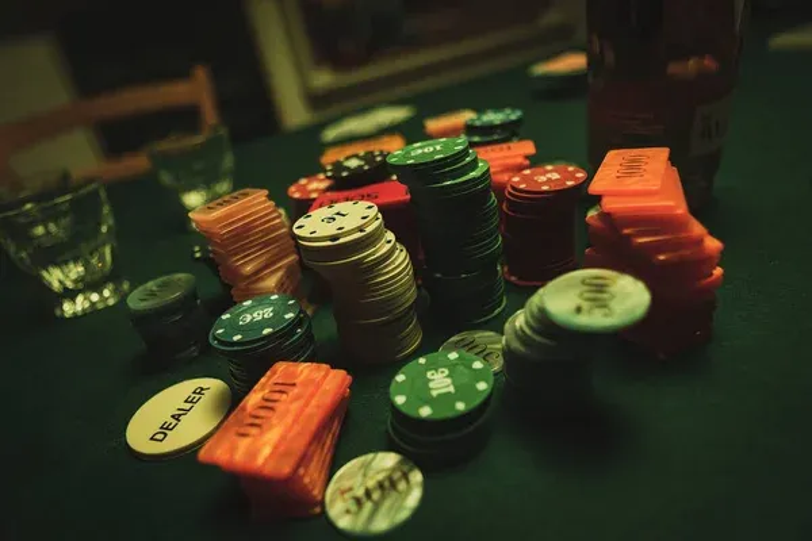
Would you say the shot glass at (195, 165) is wider than 12 cm?
Answer:
No
How long is the green chip with markings at (441, 386) at its longest point in cm? Number only.
Answer:
3.8
So which is further, the yellow poker chip at (179, 418) or the shot glass at (195, 165)?
Answer:
shot glass
Camera distance of the green chip with markings at (441, 386) in cm? Number only.
Answer:
28.3
The yellow poker chip at (179, 418): how long in cm? Number only.
Answer:
4.6
